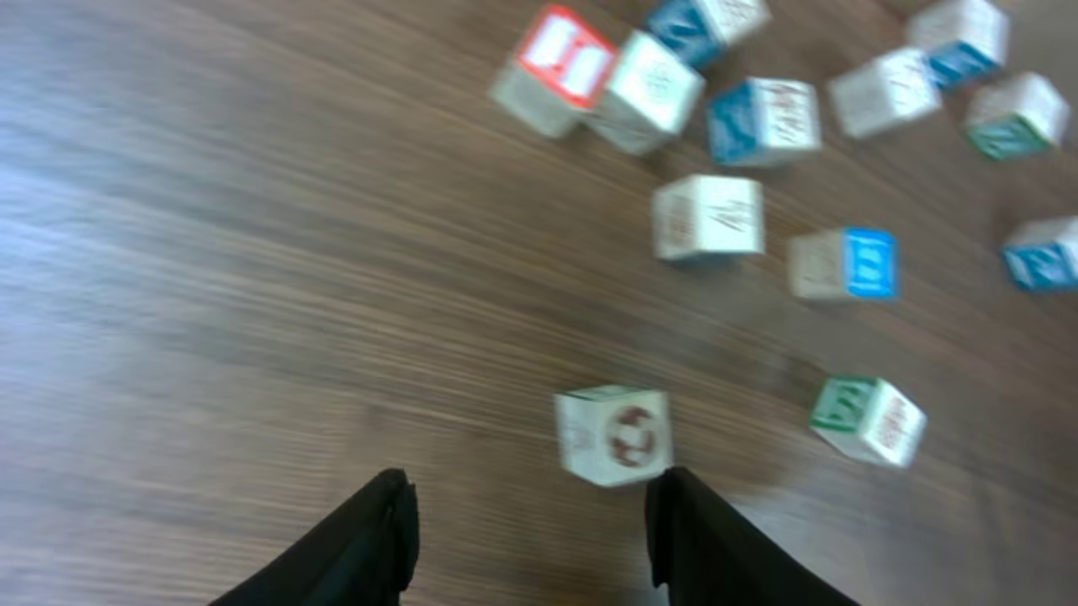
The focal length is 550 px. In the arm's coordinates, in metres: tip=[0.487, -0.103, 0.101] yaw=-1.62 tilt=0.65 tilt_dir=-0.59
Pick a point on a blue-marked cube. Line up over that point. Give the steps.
Blue-marked cube: pixel (844, 260)
Spot straight below the gripper: (424, 422)
Error right in the image: about 0.178 m
Error up in the image: about 0.067 m
Image right, in the arm's axes = (cos(yaw), sin(yaw)) = (cos(-1.62), sin(-1.62)) = (-0.049, -0.999)
Image up, in the arm's axes = (-sin(yaw), cos(yaw)) = (0.999, -0.049)
Move = error right * image right + error up * image up = 0.178 * (-0.049, -0.999) + 0.067 * (0.999, -0.049) = (0.058, -0.181) m
New position = tip + move = (0.487, -0.103) + (0.058, -0.181) = (0.545, -0.284) m
Length of the move = sqrt(0.058^2 + (-0.181)^2) = 0.190 m
Lined up to begin with (within 0.02 m)? 0.190 >= 0.02, so no
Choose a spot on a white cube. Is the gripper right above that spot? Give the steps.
White cube: pixel (885, 95)
Spot straight below the gripper: (424, 422)
Error right in the image: about 0.211 m
Error up in the image: about 0.151 m
Image right, in the arm's axes = (cos(yaw), sin(yaw)) = (cos(-1.62), sin(-1.62)) = (-0.049, -0.999)
Image up, in the arm's axes = (-sin(yaw), cos(yaw)) = (0.999, -0.049)
Move = error right * image right + error up * image up = 0.211 * (-0.049, -0.999) + 0.151 * (0.999, -0.049) = (0.141, -0.218) m
New position = tip + move = (0.487, -0.103) + (0.141, -0.218) = (0.628, -0.321) m
Length of the move = sqrt(0.141^2 + (-0.218)^2) = 0.260 m
Lined up (within 0.02 m)? 0.260 >= 0.02, so no
